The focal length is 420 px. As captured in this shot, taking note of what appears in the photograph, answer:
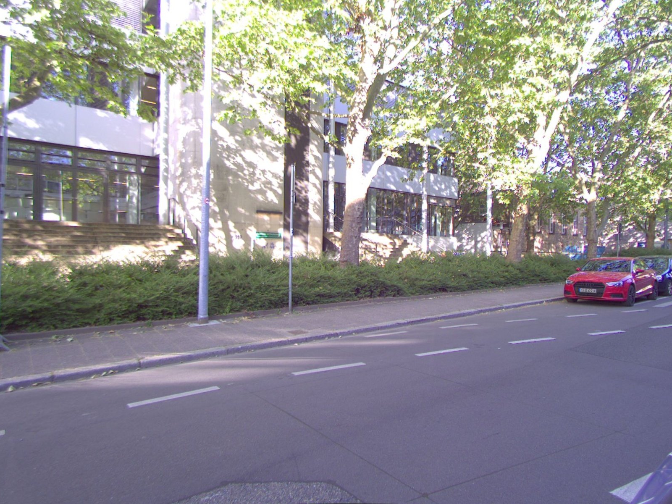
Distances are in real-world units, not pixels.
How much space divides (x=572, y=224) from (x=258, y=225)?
5051 cm

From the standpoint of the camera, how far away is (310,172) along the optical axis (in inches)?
766

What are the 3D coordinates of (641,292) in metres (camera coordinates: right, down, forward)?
(9.21, 1.16, 12.30)

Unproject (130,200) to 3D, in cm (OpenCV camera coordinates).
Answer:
(-979, -235, 2015)

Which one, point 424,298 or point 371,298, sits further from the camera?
point 424,298

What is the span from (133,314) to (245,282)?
2.40m

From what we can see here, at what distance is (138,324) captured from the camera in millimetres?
7522

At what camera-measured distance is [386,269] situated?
12.5 metres

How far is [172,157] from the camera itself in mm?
17329

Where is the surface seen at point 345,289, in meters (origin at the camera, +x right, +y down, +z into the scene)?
(0.26, 0.91, 10.54)

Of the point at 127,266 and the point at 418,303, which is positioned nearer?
the point at 127,266

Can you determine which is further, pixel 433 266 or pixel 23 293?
pixel 433 266

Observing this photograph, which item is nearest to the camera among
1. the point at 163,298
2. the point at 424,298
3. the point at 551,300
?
the point at 163,298

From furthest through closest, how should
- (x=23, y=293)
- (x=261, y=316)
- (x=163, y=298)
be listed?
(x=261, y=316), (x=163, y=298), (x=23, y=293)

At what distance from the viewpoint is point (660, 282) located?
1361 cm

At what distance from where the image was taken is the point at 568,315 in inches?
387

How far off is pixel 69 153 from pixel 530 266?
20095mm

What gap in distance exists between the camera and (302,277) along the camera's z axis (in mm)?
10338

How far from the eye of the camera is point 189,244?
50.5 feet

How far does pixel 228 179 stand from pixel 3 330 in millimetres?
11236

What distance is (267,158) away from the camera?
712 inches

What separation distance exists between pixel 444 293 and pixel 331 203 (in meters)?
9.97

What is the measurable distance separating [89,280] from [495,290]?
12.0 metres
